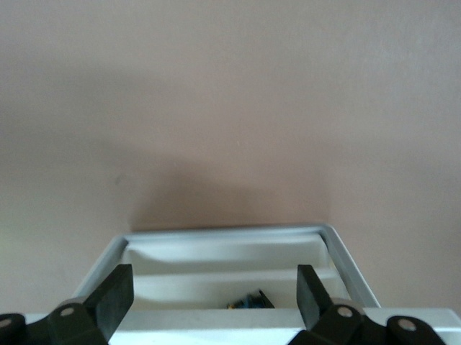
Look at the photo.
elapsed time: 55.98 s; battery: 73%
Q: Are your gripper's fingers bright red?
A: No, the gripper's fingers are black.
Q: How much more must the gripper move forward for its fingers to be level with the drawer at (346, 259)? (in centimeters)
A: 13
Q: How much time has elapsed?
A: 55.98 s
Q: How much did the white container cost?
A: Can't tell from the photo.
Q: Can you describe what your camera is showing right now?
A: Two black gripper fingers are in front of a white, open-topped container with a small dark object in it, against a plain beige surface.
